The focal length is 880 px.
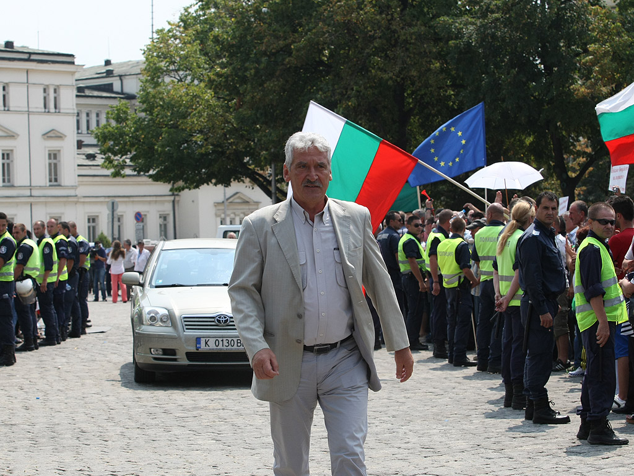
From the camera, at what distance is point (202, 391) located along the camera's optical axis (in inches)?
413

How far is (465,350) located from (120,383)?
15.0 feet

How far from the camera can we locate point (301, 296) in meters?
4.46

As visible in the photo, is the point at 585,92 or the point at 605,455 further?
the point at 585,92

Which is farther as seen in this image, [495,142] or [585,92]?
[495,142]

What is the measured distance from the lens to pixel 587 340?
717 cm

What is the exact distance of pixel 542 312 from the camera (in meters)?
7.65

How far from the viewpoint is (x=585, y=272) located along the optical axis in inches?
282

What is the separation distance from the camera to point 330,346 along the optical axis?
4.57 metres

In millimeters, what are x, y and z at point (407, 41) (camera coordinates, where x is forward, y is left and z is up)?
(27281, -2822, 6098)

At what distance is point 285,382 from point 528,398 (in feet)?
13.9

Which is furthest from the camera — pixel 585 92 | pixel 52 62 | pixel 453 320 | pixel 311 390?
pixel 52 62

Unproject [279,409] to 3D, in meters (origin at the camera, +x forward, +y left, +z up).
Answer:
(4.59, 0.20, -0.90)

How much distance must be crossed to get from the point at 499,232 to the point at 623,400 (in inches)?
114

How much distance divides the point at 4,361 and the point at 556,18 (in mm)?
19464

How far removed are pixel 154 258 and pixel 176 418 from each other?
3.88 meters

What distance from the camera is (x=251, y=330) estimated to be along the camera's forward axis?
14.5 feet

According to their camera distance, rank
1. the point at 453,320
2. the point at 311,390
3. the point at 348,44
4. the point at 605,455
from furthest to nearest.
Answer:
the point at 348,44 > the point at 453,320 > the point at 605,455 > the point at 311,390

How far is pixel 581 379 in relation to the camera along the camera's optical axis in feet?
34.6

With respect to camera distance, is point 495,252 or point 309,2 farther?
point 309,2

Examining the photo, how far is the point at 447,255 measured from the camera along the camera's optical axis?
39.5 ft

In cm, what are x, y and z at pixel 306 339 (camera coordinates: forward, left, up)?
(450, 5, -52)

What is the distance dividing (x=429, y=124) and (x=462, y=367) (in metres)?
20.0
